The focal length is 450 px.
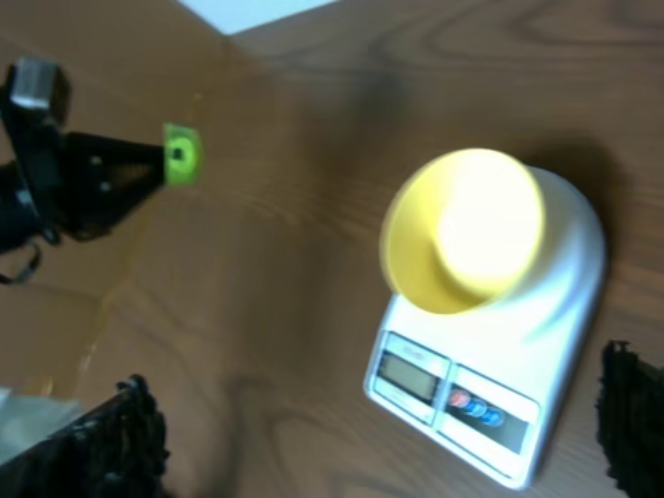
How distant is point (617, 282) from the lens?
29.1 centimetres

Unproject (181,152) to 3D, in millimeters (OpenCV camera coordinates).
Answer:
(-114, -74, 351)

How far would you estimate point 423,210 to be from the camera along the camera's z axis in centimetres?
34.9

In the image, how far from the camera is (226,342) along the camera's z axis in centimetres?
60.1

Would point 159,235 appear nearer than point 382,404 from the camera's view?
No

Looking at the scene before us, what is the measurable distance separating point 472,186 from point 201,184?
592 millimetres

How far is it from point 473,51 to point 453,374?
1.068 feet

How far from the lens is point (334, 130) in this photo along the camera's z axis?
22.88 inches

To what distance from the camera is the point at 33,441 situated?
929 millimetres

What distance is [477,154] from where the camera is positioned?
304 millimetres

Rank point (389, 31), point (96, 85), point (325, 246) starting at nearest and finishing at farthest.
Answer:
1. point (325, 246)
2. point (389, 31)
3. point (96, 85)

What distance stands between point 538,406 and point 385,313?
0.171m

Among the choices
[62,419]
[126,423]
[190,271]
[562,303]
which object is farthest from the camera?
[62,419]

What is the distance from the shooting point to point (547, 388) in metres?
0.283

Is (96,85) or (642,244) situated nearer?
(642,244)

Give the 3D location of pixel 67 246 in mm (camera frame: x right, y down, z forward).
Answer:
(-500, -4, 884)

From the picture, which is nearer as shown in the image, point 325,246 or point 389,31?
point 325,246

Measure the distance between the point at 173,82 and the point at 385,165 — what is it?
0.630m

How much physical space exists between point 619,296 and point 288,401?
1.100 ft

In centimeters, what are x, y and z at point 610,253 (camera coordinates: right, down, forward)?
(19.6, 0.3, 30.0)

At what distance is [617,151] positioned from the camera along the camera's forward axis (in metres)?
0.317

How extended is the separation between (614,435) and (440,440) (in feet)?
0.892

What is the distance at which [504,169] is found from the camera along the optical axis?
295 mm
